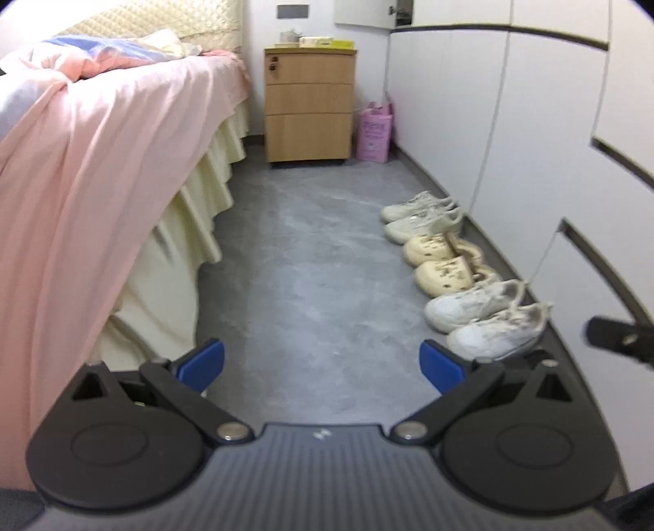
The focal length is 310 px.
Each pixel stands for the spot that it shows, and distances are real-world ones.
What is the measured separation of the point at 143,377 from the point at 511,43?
0.988 m

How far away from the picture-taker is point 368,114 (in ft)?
4.462

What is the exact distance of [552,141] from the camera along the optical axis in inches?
20.13

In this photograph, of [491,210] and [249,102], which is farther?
[249,102]

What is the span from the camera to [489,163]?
0.782 m

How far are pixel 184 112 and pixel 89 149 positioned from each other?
36.1 cm

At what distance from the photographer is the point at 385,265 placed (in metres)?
0.875

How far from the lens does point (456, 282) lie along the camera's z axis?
742 millimetres

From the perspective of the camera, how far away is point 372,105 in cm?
140.4

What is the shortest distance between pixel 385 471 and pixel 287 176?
1364mm

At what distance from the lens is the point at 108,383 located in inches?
2.63

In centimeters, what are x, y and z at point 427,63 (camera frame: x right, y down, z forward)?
(43.8, -87.2, 99.3)

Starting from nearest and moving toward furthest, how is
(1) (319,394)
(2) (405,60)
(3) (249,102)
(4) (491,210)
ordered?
1. (1) (319,394)
2. (4) (491,210)
3. (2) (405,60)
4. (3) (249,102)

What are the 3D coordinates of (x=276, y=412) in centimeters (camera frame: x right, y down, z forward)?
(-8.8, 27.1, 53.3)

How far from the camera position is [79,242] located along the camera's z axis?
207mm

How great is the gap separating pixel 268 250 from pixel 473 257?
0.630m

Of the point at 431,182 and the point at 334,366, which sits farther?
the point at 431,182

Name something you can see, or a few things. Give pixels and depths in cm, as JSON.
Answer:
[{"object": "pale yellow pleated bed skirt", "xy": [192, 212], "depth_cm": 53.9}]
